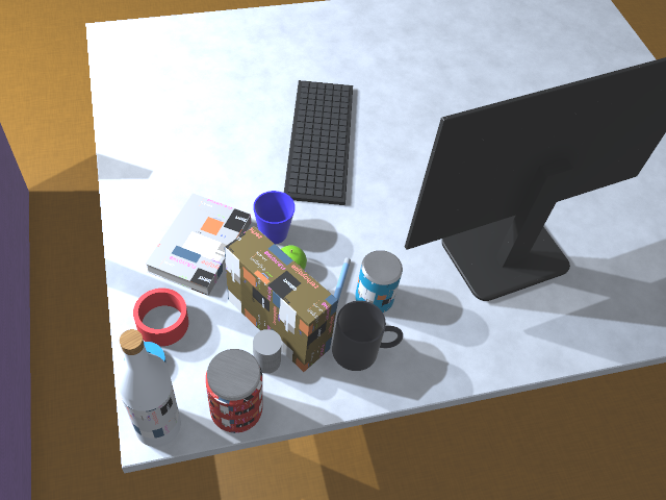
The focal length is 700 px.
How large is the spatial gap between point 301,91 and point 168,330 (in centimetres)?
69.5

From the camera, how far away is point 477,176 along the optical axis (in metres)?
1.14

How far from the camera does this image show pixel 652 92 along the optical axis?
1160 mm

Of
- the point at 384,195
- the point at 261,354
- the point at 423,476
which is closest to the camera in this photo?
the point at 261,354

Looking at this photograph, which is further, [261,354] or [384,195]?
[384,195]

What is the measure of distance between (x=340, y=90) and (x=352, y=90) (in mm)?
27

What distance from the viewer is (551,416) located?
189.3 centimetres

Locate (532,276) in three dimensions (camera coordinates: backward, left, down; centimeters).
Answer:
(-139.6, -39.0, 5.2)

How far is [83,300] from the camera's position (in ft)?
6.47

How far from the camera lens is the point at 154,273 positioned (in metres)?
1.34

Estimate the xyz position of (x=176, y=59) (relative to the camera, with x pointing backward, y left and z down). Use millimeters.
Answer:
(-1693, 379, -459)

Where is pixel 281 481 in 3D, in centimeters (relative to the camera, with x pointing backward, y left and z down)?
(-173.0, 12.7, 56.9)

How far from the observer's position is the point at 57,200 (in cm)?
216.9

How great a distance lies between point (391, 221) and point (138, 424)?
657 mm

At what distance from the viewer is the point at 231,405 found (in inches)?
42.23

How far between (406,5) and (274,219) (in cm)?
81.2

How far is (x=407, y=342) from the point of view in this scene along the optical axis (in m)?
1.30

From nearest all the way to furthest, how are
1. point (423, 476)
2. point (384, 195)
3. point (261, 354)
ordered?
1. point (261, 354)
2. point (384, 195)
3. point (423, 476)

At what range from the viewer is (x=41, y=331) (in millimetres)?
1906

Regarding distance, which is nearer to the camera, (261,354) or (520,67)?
(261,354)

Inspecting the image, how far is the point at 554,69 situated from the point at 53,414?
153.6cm

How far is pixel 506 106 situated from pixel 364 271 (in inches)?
15.16
